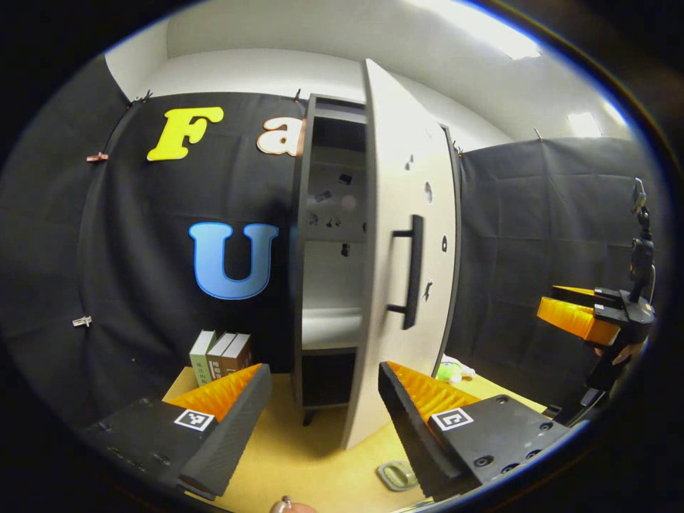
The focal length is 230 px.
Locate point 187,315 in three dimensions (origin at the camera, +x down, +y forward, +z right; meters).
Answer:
(0.243, 0.663, -0.555)

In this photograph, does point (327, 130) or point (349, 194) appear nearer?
point (327, 130)

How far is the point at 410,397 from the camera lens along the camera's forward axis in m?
0.094

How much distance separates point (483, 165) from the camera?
3.741ft

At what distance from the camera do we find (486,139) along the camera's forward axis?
1405 mm

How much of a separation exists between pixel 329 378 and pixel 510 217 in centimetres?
126.7

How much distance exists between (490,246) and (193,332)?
5.009ft

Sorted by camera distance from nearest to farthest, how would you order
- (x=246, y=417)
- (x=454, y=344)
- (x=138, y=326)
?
1. (x=246, y=417)
2. (x=138, y=326)
3. (x=454, y=344)

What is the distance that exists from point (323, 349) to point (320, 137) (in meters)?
0.670

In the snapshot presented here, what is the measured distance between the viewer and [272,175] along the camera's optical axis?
2.631ft

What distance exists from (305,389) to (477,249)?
120.9 cm

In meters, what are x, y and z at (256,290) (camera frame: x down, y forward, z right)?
(0.143, 0.792, -0.316)

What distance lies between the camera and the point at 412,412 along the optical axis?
0.078m

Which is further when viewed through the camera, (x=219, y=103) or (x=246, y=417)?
(x=219, y=103)

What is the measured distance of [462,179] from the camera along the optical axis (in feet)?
4.163

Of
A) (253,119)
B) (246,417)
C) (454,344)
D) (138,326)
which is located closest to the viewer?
(246,417)

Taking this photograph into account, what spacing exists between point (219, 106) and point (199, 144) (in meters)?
0.239

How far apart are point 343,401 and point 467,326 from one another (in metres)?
1.033

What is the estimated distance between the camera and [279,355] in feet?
2.744

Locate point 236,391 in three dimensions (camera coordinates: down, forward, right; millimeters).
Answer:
(85, 95, -56)

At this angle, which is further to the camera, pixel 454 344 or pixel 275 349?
pixel 454 344

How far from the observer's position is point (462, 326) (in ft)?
3.898

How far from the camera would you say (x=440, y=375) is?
63.4 cm
